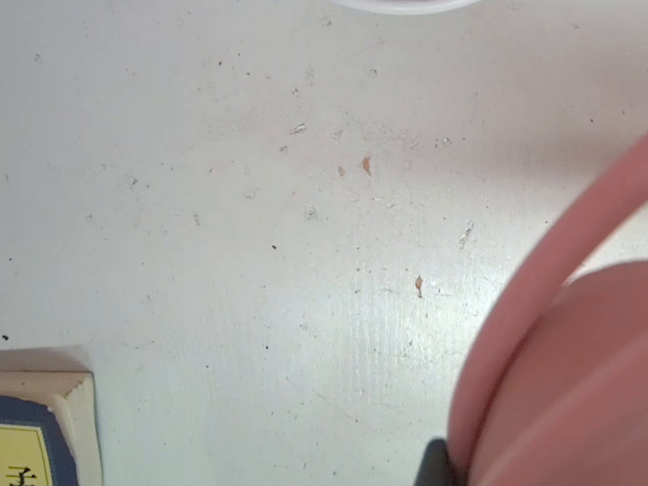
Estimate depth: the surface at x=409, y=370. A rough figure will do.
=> about 28 centimetres
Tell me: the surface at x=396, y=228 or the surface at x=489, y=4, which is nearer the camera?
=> the surface at x=489, y=4
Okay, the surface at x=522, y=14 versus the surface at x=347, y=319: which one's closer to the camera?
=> the surface at x=522, y=14
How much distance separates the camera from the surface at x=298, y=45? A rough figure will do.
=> about 24 centimetres
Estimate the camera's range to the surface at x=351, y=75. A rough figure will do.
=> about 24 centimetres
